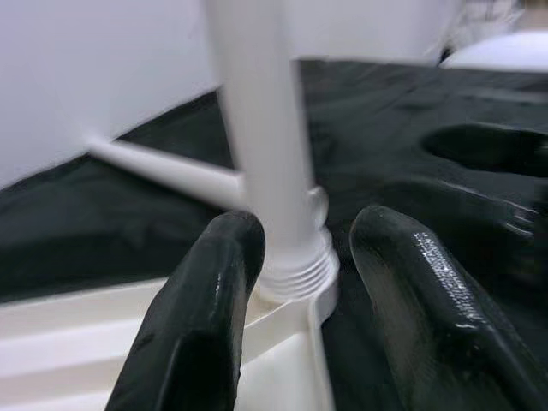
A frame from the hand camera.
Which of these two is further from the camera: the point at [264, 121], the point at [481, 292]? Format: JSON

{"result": "point at [264, 121]"}

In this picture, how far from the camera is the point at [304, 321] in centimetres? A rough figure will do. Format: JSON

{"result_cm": 20}

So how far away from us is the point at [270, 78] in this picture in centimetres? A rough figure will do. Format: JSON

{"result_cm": 16}

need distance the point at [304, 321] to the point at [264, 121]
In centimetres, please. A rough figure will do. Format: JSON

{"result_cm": 11}

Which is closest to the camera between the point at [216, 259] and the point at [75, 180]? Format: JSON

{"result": "point at [216, 259]"}

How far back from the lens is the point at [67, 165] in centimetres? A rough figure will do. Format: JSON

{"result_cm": 44}

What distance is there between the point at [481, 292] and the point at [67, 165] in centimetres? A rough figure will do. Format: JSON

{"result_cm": 49}

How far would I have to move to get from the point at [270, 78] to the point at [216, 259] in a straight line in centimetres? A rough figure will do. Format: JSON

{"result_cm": 11}

